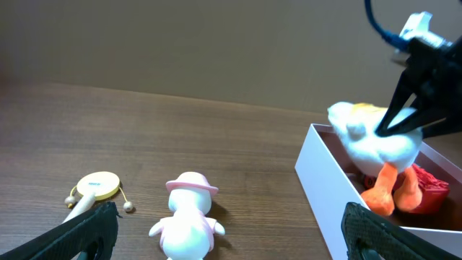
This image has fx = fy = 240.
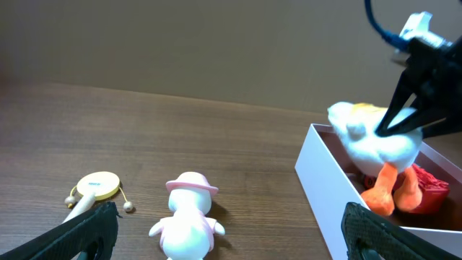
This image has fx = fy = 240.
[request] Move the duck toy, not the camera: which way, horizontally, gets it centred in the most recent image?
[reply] left
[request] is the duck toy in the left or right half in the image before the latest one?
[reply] right
